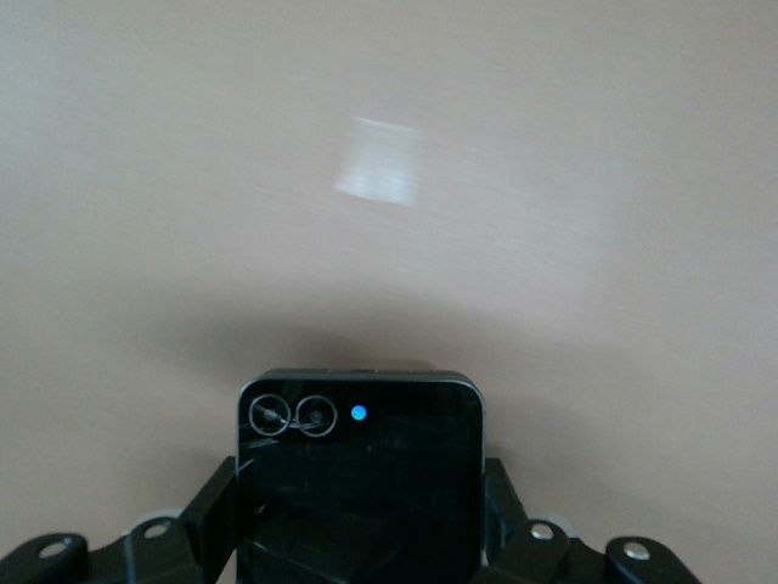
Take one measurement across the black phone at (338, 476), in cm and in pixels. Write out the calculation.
Actual size: about 7.0 cm
Edge pixels: (237, 476), (483, 476)
Size in the image = 483 - 237 = 246 px
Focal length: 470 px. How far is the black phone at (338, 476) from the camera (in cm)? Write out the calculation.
Depth = focal length * actual size / size in the image = 470 * 7.0 / 246 = 13.4 cm
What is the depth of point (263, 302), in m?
0.186
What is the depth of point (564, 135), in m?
0.179
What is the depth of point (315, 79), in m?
0.181
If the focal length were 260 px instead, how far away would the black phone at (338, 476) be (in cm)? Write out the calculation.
Depth = focal length * actual size / size in the image = 260 * 7.0 / 246 = 7.4 cm
